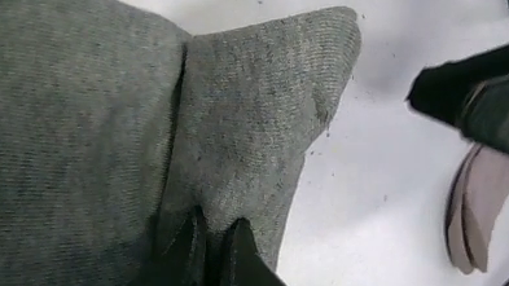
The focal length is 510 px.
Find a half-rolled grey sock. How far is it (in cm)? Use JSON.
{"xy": [264, 84], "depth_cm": 14.6}
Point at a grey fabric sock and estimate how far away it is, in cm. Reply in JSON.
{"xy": [5, 97], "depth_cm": 12.1}
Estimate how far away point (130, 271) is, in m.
0.153
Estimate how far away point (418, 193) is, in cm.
32.7
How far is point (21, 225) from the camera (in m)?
0.126
